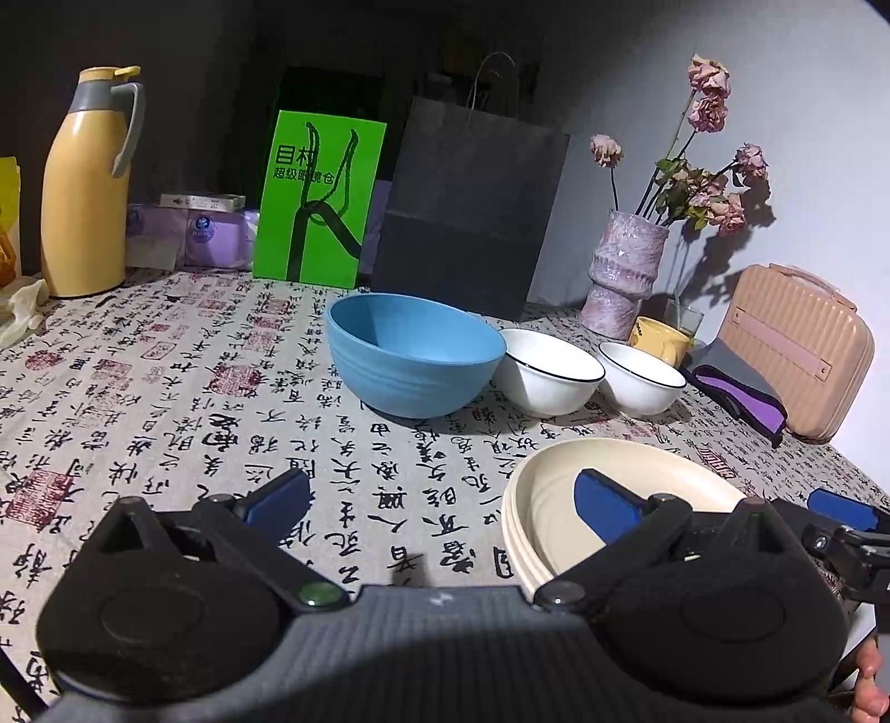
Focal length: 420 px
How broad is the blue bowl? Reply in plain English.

It measures about 128 millimeters.

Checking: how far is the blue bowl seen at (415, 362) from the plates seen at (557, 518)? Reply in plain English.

That's roughly 138 millimeters.

